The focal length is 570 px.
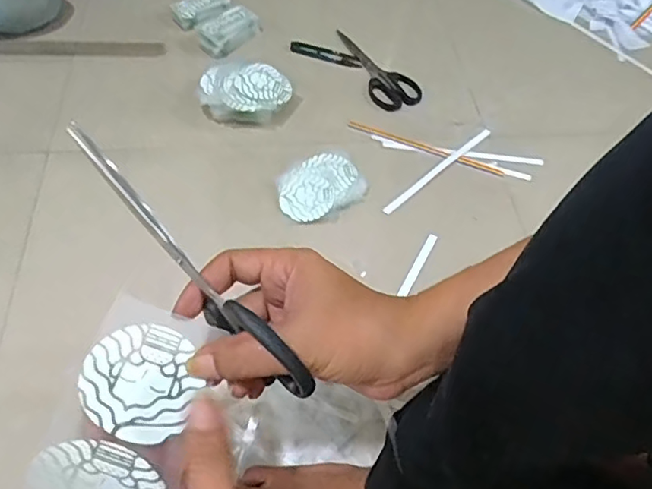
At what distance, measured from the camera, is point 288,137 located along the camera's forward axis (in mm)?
777

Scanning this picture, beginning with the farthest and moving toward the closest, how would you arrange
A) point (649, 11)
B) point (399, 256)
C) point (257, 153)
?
point (649, 11)
point (257, 153)
point (399, 256)

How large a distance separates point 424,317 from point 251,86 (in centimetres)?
50.7

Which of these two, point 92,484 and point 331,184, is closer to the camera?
point 92,484

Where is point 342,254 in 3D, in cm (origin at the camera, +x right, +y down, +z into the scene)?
(2.0, 1.2, 67.9)

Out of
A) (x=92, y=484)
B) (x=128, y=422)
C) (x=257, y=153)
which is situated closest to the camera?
(x=92, y=484)

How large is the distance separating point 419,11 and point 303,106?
0.349 m

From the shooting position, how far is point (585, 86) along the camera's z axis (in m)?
0.883

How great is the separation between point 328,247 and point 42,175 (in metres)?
0.366

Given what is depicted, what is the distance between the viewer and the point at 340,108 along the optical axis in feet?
2.630

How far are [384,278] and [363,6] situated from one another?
1.820 ft

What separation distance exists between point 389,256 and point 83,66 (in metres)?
0.506

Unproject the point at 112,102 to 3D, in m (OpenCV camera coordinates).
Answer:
(-0.291, -0.194, 0.769)

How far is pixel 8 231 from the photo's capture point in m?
0.634

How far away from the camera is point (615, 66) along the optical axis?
0.917m

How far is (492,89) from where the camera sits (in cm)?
87.4

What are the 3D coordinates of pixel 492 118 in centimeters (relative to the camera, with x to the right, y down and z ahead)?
(24.4, -18.5, 82.8)

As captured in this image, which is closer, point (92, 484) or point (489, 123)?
point (92, 484)

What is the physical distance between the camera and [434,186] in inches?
28.98

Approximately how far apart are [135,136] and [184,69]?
0.138 metres

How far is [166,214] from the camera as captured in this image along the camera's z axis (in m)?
0.699

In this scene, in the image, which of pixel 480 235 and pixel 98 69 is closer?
pixel 480 235

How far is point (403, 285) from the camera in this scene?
0.679 meters
